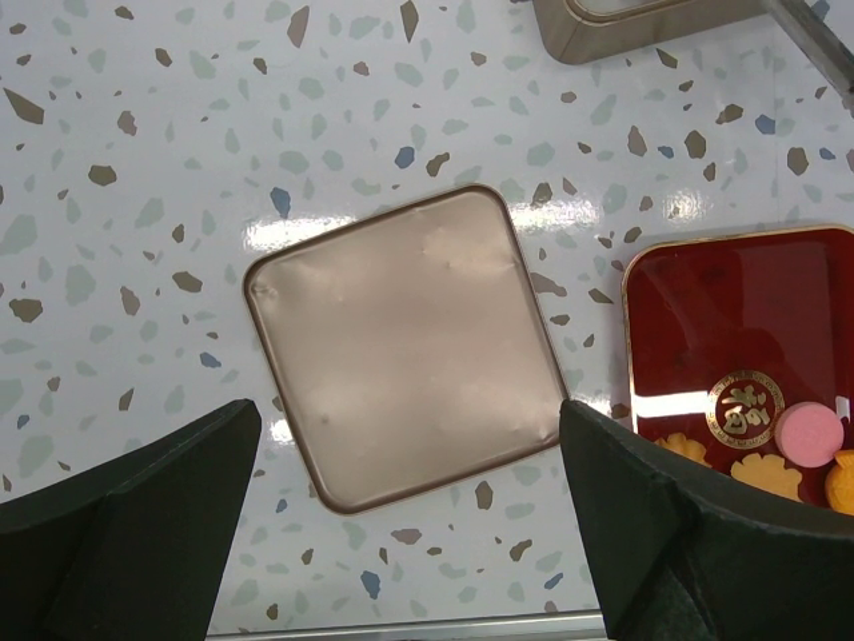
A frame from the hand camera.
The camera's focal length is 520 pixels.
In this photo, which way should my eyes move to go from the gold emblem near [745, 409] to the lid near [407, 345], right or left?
left
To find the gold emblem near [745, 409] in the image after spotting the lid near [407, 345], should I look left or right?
right
